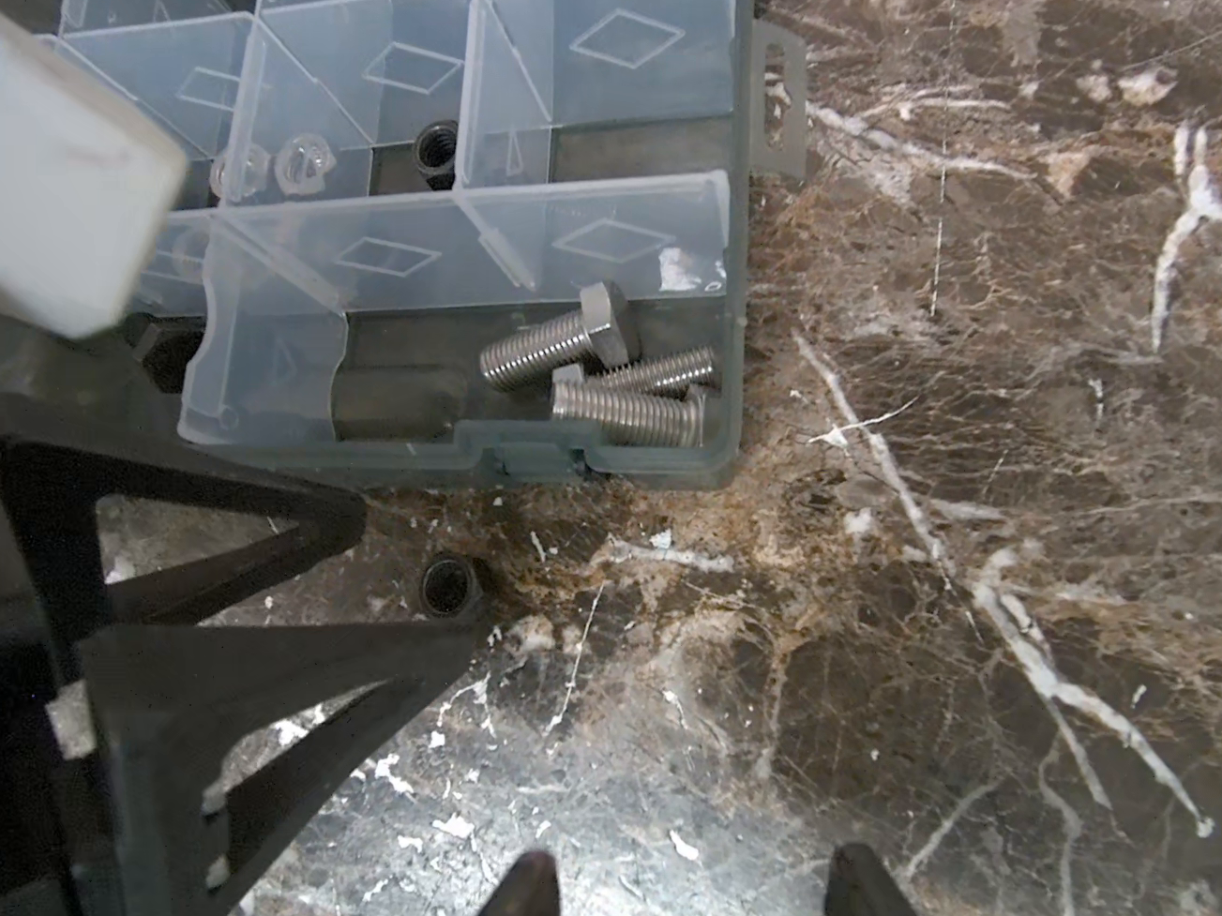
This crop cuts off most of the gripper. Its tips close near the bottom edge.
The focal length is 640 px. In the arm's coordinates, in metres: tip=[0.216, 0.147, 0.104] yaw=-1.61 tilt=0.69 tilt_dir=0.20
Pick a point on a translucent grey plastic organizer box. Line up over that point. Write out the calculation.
Translucent grey plastic organizer box: pixel (354, 283)
Going straight down, the gripper lands at: (749, 769)
Gap right in the picture ≈ -0.128 m
Gap up in the picture ≈ 0.145 m
Picture right, in the arm's axes = (cos(yaw), sin(yaw)) = (cos(-1.61), sin(-1.61)) = (-0.039, -0.999)
Picture up, in the arm's axes = (-sin(yaw), cos(yaw)) = (0.999, -0.039)
Move = gap right * picture right + gap up * picture up = -0.128 * (-0.039, -0.999) + 0.145 * (0.999, -0.039) = (0.150, 0.122) m
New position = tip + move = (0.216, 0.147) + (0.150, 0.122) = (0.366, 0.269) m
Length of the move = sqrt(0.150^2 + 0.122^2) = 0.193 m
Lined up already (within 0.02 m)? 0.193 >= 0.02, so no
